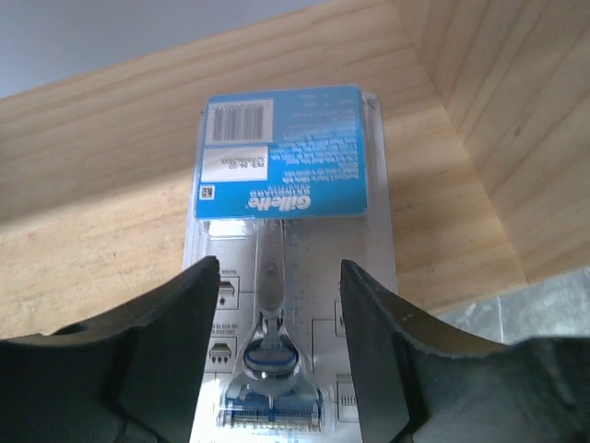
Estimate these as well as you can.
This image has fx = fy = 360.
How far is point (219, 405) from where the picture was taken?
15.6 cm
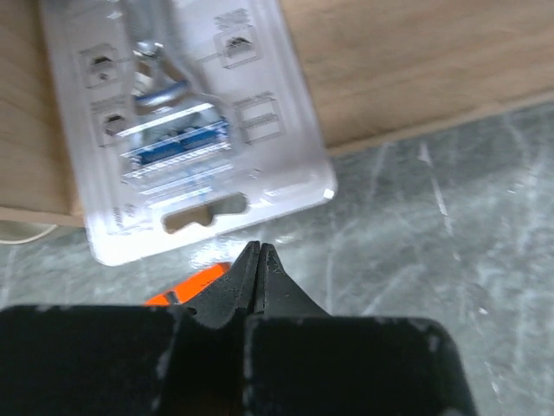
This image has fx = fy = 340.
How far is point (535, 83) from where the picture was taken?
13.2 cm
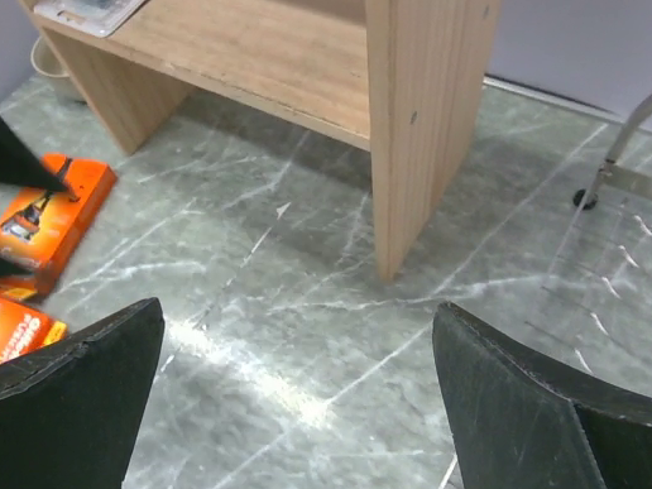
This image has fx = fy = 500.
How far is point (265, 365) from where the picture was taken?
49.0 cm
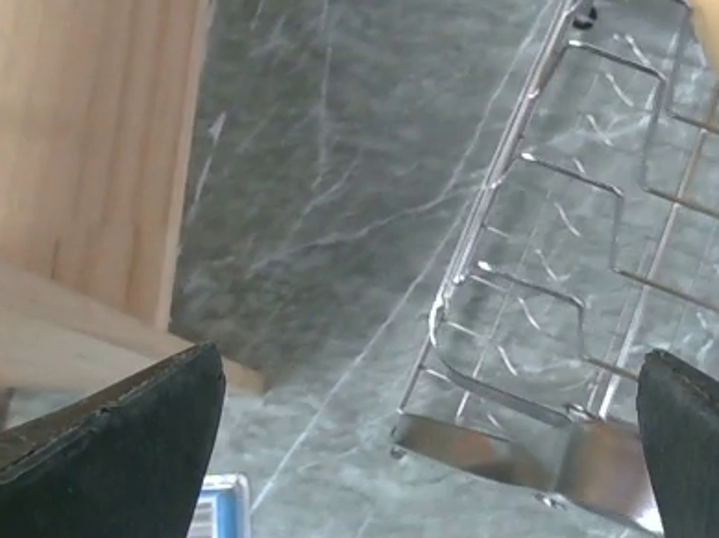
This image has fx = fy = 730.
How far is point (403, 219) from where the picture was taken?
58.6 cm
